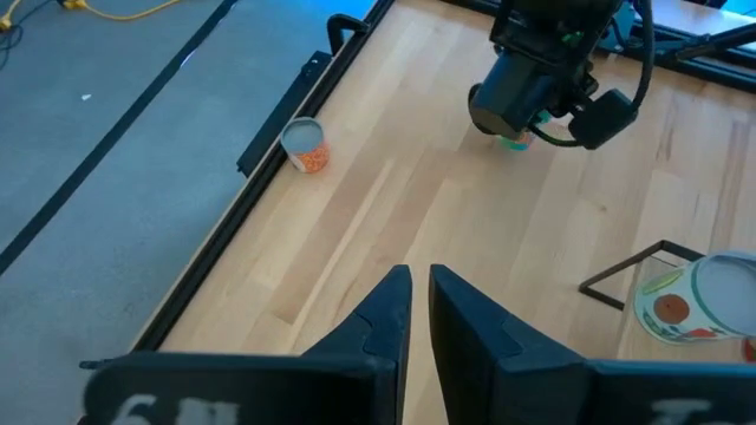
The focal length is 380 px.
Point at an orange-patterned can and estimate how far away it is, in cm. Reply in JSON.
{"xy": [302, 139], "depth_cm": 56.8}
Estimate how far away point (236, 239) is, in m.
0.567
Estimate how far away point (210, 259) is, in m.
0.549
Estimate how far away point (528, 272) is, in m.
0.529
